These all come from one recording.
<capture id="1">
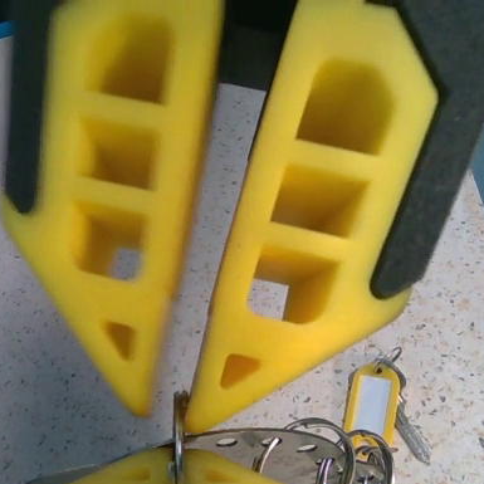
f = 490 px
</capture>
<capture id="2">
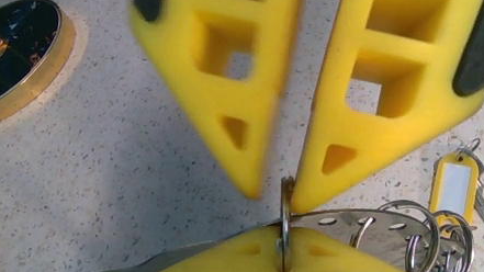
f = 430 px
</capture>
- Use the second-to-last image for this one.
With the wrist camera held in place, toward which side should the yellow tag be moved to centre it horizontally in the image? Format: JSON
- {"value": "left"}
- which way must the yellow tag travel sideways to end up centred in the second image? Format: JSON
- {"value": "left"}
